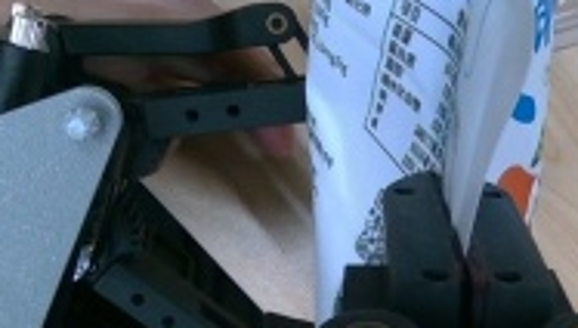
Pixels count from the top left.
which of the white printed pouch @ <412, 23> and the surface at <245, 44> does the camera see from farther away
It's the surface at <245, 44>.
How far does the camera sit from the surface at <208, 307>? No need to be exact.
Roughly 19 centimeters from the viewpoint.
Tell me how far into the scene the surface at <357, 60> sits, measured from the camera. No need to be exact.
Roughly 14 centimeters.
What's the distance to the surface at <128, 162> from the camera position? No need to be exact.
17 centimeters from the camera.
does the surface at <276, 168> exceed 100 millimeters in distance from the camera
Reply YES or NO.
YES.
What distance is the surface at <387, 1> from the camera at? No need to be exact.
Maybe 13 centimeters.
